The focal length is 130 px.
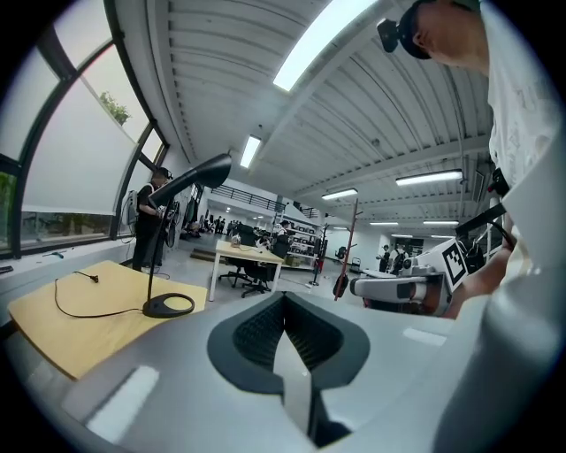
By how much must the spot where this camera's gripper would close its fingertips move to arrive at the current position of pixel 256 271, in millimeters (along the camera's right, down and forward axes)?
(-414, 642, 1948)

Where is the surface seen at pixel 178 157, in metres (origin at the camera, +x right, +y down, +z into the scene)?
(-2.583, -1.735, 2.603)

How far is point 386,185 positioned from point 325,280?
3314 millimetres

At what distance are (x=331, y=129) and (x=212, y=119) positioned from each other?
2.108 m

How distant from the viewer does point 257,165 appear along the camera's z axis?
11.339ft

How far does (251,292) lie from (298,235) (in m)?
2.749

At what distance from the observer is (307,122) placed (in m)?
1.767

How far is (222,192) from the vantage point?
519.4 centimetres

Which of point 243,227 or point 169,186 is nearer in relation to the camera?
point 169,186

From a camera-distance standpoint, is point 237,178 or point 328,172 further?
point 237,178

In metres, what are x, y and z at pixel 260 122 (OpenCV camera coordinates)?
(-0.373, -1.794, 1.921)

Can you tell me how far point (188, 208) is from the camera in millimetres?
3777

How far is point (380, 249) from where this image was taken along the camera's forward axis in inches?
180.79

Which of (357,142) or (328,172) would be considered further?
(328,172)

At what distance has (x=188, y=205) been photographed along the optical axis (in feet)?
12.427

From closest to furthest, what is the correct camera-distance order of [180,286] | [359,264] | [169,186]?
1. [169,186]
2. [180,286]
3. [359,264]

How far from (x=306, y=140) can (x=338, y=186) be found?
1686mm

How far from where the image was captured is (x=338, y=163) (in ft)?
8.557

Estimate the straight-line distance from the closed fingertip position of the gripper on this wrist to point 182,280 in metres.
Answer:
2.601

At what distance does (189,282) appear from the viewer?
1.906 meters

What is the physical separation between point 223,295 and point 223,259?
5.504 feet

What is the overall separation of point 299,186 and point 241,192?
7.926 feet

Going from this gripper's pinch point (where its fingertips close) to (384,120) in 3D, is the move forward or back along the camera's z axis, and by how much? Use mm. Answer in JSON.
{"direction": "forward", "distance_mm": 1168}

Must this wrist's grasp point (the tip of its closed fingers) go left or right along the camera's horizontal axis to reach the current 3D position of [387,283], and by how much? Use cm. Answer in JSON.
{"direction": "right", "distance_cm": 12.9}

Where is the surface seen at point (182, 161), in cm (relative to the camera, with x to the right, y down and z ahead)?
(-272.6, -181.5, 294.2)

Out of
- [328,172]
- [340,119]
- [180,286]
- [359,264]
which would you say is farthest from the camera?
[359,264]

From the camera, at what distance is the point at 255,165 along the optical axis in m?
3.216
